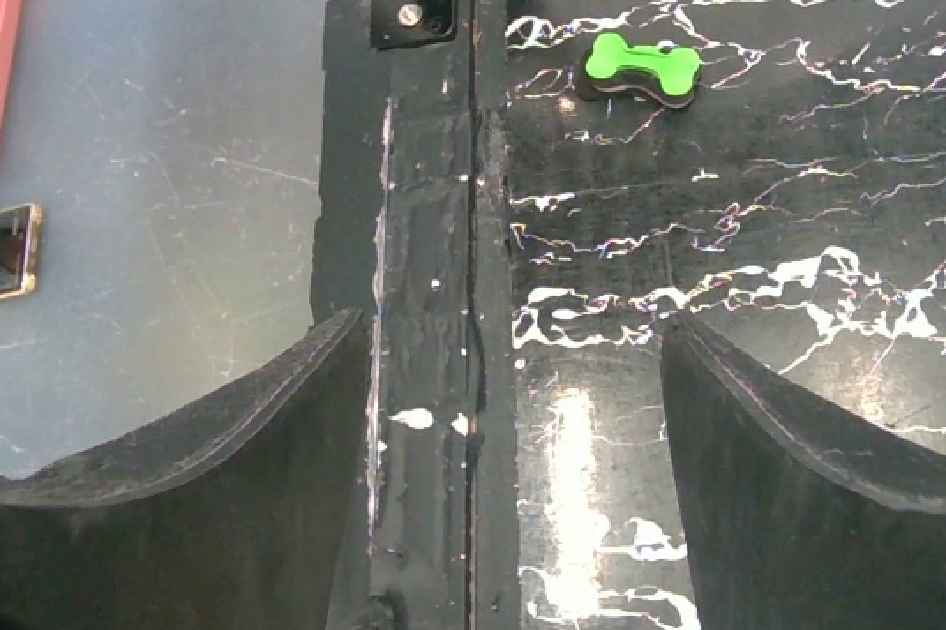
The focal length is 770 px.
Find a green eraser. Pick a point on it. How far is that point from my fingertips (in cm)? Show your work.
Where the fingertips would meet: pixel (483, 317), depth: about 14.9 cm
Green eraser: pixel (669, 64), depth: about 50.0 cm
Ahead = object depth - fingertip depth = 50.0 - 14.9 = 35.1 cm
Right of the fingertips: about 10.3 cm
Down from the fingertips: about -12.4 cm
Total distance = sqrt(ahead^2 + right^2 + down^2) = sqrt(35.1^2 + 10.3^2 + (-12.4)^2) = 38.6 cm
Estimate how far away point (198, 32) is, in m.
0.658
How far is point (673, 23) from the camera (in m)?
0.536
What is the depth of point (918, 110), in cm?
47.2
